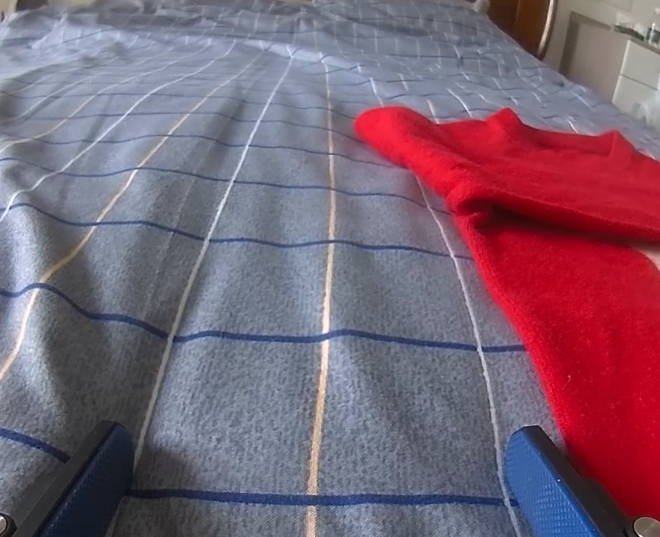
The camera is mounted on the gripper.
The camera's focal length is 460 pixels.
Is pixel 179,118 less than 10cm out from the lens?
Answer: No.
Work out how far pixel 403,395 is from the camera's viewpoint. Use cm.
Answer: Estimated at 11.7cm.
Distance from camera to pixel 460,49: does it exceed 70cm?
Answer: Yes.
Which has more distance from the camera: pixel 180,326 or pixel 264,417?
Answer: I'd go with pixel 180,326.
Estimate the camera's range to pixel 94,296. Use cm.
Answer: Pixel 94,296 sits about 13.3cm away.
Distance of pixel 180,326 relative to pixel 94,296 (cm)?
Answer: The distance is about 3.2cm.
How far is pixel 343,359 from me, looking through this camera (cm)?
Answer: Roughly 12.7cm from the viewpoint.
